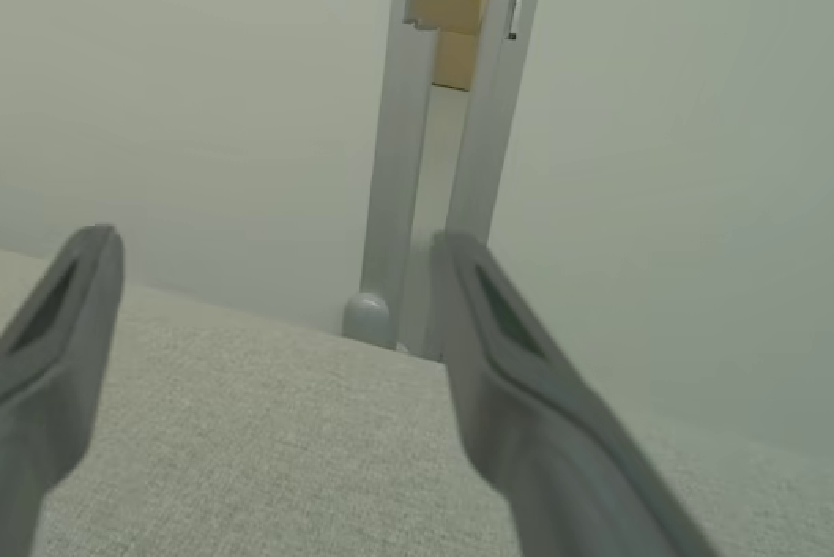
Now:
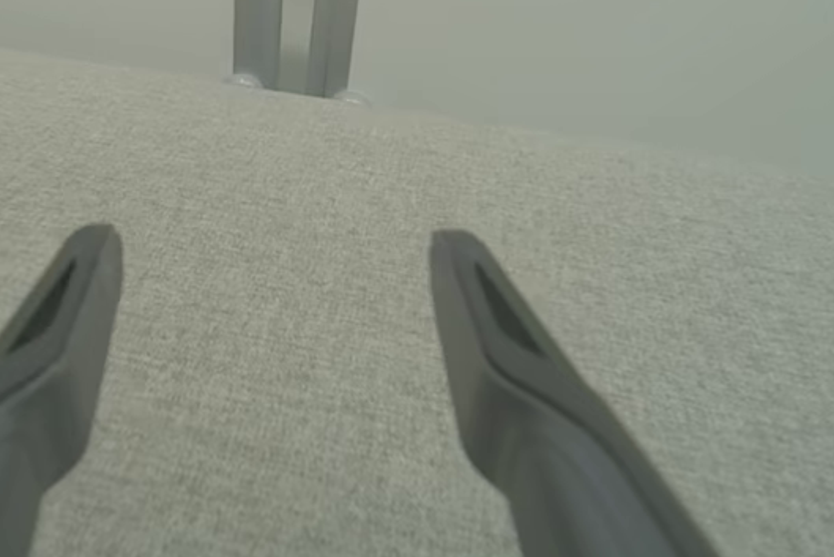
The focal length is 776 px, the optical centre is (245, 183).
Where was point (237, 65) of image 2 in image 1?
[362, 286]
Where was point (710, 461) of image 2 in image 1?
out of view
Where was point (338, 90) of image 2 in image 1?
hidden
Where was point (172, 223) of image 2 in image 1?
[381, 556]
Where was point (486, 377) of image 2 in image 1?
on the gripper
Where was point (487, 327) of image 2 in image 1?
on the gripper
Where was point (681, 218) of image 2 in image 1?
out of view
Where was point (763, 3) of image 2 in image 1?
out of view
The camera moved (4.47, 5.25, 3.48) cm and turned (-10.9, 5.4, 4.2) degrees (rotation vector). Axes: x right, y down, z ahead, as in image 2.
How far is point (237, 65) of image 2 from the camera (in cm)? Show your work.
In image 1: (362, 286)
Lens distortion: small
With the camera's turn undone = (362, 286) rotated by (10.9, -5.4, -4.2) degrees = (289, 131)
Shift in y = 131 − 65 = 66 px
Pixels from centre = 131 − 183 = -52 px
Depth = (focal length × move down − pixels from centre × move ahead) ÷ shift = (776 × 5.25 − (-52) × 3.48) ÷ 66 = (4074 − (-180.96)) ÷ 66 = 4254.96 ÷ 66 = 64.5 cm
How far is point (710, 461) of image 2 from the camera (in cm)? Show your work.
In image 1: out of view, so can't triangulate
Estimated depth ≈ 15.3 cm
